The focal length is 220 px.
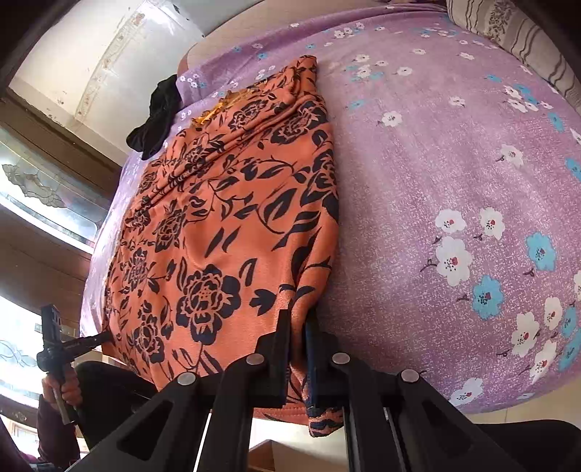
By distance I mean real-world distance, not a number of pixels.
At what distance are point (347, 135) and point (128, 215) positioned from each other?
44.5 centimetres

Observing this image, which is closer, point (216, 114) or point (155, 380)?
point (155, 380)

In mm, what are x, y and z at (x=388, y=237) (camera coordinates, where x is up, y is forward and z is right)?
(11, 127, 57)

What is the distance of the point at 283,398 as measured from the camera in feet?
0.21

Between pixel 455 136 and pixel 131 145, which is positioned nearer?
pixel 455 136

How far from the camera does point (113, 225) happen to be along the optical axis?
0.53 metres

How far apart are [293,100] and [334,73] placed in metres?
0.10

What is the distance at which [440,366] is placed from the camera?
85mm

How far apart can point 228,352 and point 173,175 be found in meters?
0.29

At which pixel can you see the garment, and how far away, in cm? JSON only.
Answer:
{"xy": [218, 218], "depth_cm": 20.9}

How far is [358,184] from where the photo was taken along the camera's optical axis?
15.3 cm

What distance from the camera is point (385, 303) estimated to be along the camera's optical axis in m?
0.12

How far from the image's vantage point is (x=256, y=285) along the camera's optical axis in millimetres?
150

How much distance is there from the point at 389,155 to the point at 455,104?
0.334ft

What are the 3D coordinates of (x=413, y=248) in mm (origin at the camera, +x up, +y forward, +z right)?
(5, 117, 69)

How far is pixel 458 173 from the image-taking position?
0.11 metres

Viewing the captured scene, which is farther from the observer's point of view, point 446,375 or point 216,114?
point 216,114

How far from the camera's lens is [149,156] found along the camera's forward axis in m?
0.57

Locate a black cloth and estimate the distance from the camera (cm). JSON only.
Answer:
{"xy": [156, 116], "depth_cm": 55.4}
